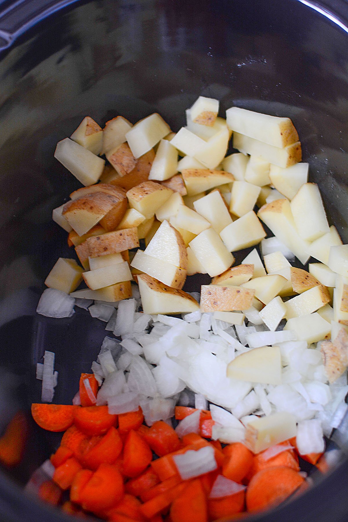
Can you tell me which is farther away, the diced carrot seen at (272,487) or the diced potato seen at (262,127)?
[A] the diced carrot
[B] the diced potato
[B] the diced potato
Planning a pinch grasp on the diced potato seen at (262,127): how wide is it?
1.5 centimeters.
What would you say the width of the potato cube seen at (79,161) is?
1.6 centimeters.
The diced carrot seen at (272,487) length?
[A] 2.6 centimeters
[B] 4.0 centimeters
[A] 2.6 centimeters
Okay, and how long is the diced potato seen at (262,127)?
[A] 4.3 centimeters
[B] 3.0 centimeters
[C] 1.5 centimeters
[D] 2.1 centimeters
[A] 4.3 centimeters
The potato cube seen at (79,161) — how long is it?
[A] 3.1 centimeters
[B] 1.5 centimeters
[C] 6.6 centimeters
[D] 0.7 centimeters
[A] 3.1 centimeters
